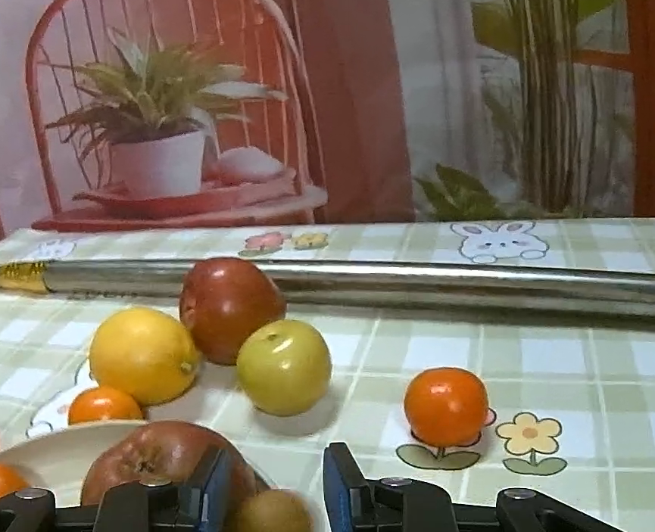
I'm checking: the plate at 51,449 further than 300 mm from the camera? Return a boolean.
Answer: False
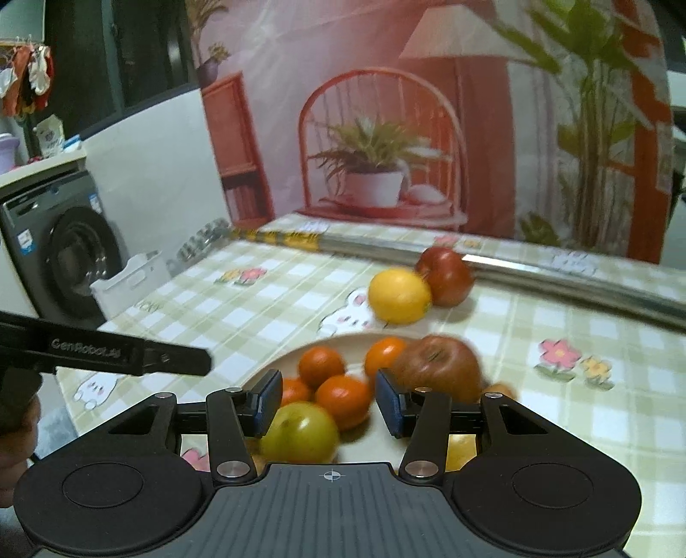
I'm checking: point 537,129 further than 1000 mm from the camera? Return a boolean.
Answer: False
